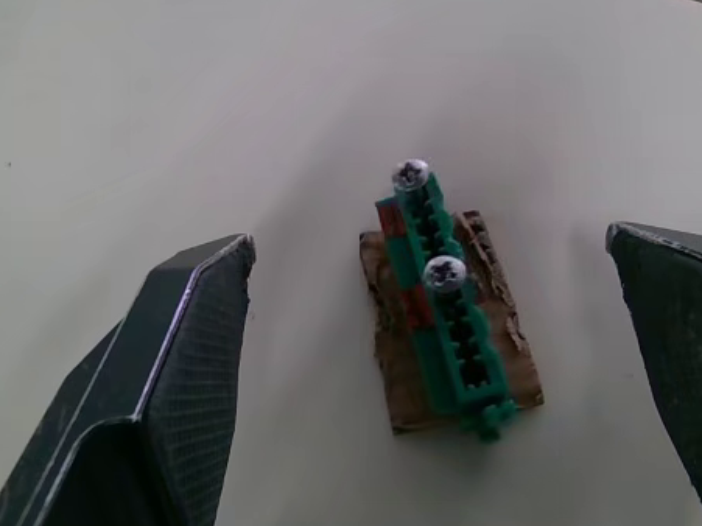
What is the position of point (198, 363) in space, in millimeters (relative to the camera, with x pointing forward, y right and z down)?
(74, -18, 12)

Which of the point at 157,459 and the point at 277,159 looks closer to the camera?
the point at 157,459

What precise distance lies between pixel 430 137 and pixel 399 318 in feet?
0.139

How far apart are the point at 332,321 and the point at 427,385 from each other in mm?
25

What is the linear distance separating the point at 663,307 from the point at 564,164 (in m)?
0.043

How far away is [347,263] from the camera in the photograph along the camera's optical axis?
0.119 m

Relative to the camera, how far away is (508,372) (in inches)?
3.90

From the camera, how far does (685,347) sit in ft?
0.257

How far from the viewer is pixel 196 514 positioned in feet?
0.232

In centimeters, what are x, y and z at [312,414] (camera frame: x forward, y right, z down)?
(10.8, -0.7, 2.6)

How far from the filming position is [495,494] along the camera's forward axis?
9.8 centimetres

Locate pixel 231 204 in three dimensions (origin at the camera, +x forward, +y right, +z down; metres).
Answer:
(0.127, -0.025, -0.012)

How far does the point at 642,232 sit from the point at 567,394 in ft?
0.096

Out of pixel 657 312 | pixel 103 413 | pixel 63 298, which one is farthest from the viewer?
pixel 63 298

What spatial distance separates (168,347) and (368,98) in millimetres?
86

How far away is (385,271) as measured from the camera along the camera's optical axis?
112 mm

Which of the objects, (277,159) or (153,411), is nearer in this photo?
(153,411)

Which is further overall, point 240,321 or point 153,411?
point 240,321

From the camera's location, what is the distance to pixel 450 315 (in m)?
0.097

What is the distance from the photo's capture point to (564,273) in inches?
4.35

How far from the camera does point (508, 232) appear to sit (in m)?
0.116

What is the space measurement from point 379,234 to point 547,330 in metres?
0.035

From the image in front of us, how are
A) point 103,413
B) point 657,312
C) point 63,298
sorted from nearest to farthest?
1. point 103,413
2. point 657,312
3. point 63,298
